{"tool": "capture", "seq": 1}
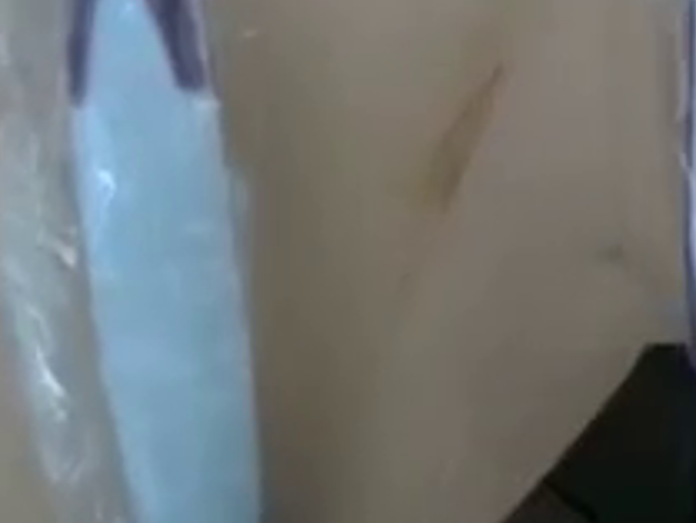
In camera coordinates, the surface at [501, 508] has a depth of 10 centimeters.
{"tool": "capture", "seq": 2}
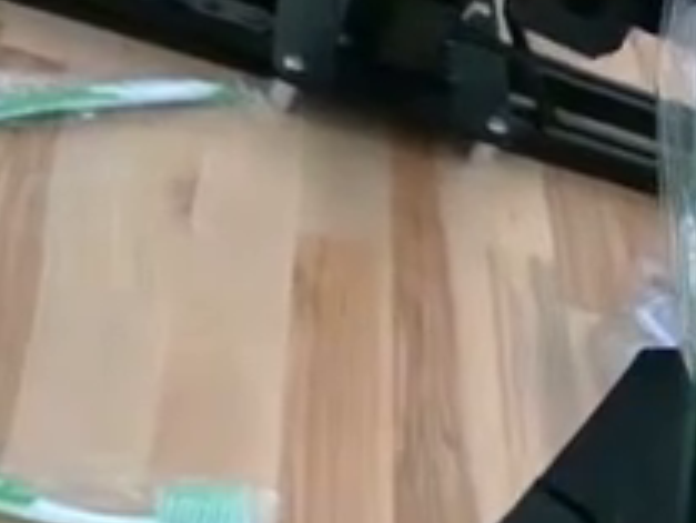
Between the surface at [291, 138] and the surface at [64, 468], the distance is 20 centimeters.
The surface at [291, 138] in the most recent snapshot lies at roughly 53 centimeters from the camera.
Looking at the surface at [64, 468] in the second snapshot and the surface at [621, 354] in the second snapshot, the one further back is the surface at [621, 354] in the second snapshot.
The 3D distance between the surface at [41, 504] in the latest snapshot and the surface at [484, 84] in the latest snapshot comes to 30 centimeters.
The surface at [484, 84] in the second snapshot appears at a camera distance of 57 centimeters.
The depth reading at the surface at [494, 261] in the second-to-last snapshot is 10 centimeters.
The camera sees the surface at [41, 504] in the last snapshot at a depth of 37 centimeters.
